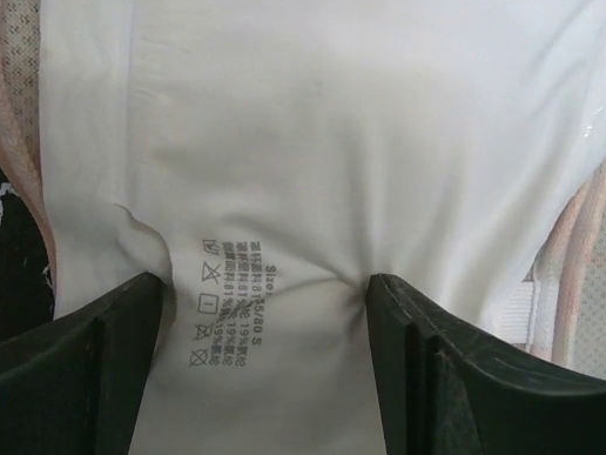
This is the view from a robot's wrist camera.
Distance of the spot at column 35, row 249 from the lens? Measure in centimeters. 14.8cm
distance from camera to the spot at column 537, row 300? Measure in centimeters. 17.9cm
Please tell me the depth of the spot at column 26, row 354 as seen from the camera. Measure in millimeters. 83mm
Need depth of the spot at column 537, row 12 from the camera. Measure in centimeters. 14.4cm
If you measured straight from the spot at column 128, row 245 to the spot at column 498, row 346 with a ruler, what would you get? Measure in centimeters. 9.5cm
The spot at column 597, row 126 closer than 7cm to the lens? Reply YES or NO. NO
